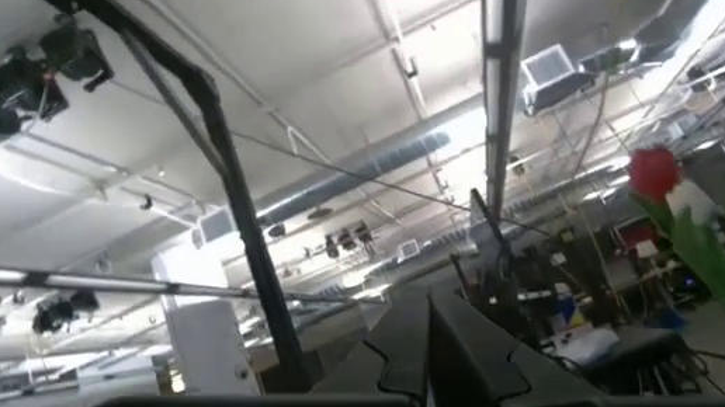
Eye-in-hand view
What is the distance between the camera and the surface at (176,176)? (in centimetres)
336.6 centimetres, roughly.
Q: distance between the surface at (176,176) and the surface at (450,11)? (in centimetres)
~219.5 centimetres
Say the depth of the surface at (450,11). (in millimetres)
I'd say 2866 millimetres.
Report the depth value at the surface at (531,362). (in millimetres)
It's 66 millimetres away.
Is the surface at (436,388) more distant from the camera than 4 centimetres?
yes
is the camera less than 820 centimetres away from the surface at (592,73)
yes
